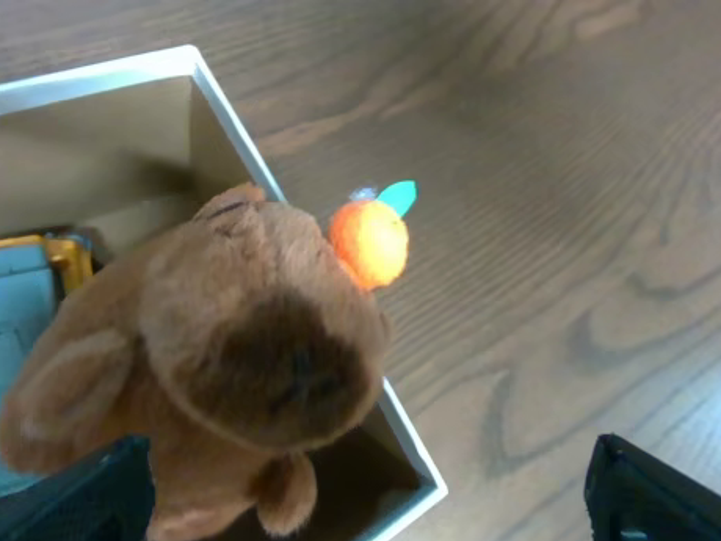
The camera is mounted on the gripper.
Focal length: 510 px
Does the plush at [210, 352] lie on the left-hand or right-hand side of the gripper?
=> Left
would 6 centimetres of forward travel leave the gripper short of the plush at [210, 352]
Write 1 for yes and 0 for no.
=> 0
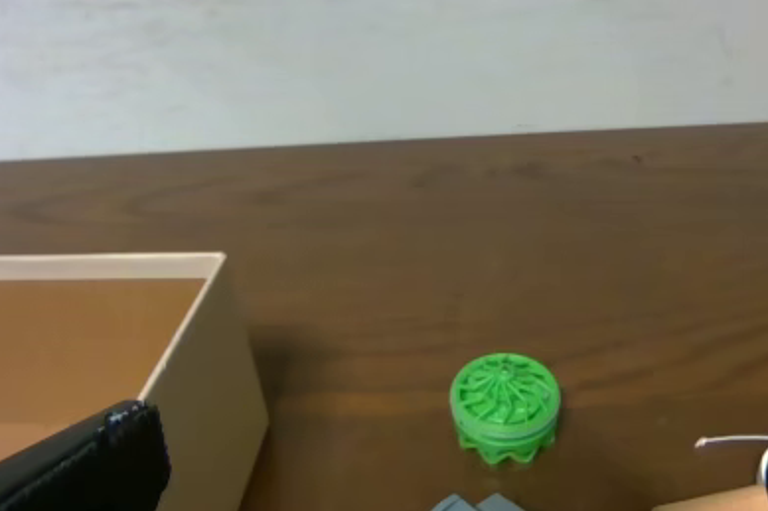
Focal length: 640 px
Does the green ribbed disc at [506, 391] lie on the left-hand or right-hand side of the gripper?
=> Right
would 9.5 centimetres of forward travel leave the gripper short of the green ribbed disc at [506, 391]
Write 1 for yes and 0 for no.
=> 1
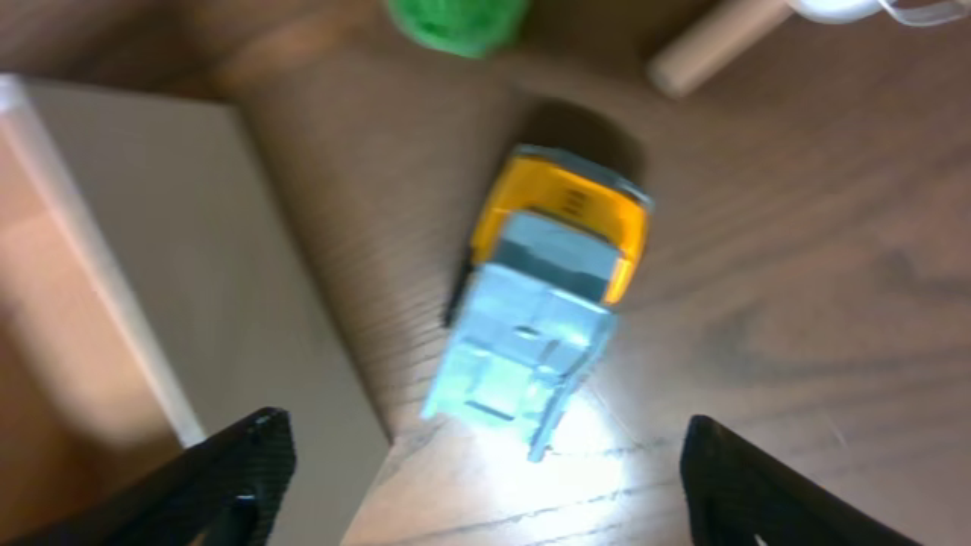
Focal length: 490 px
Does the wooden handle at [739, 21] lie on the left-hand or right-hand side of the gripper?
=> Right
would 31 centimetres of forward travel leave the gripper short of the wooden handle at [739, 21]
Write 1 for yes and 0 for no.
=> 0
